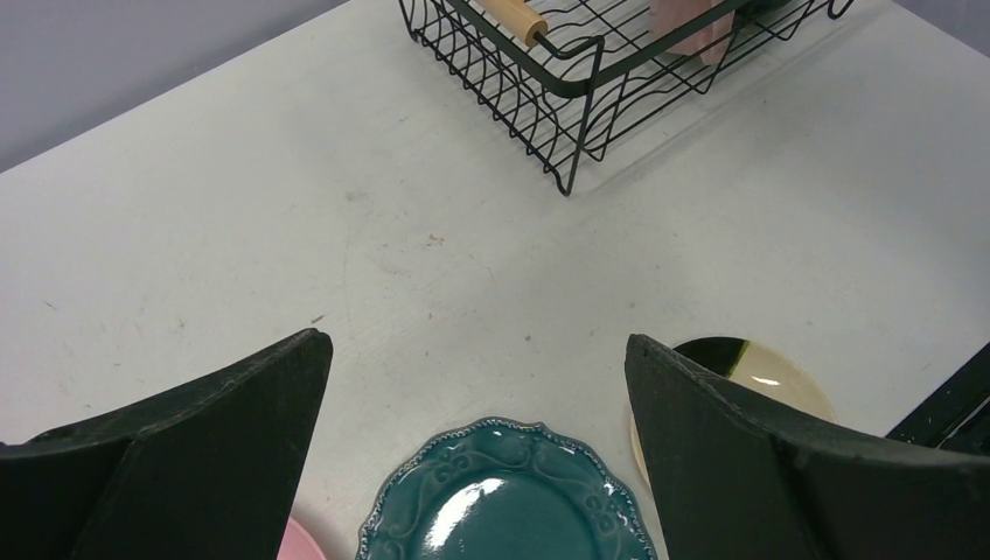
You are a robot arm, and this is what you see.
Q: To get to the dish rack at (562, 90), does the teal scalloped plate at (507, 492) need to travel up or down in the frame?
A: up
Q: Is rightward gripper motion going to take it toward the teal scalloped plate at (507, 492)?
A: yes
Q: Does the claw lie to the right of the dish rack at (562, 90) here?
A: no
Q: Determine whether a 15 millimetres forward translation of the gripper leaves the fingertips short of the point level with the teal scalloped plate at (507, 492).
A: yes
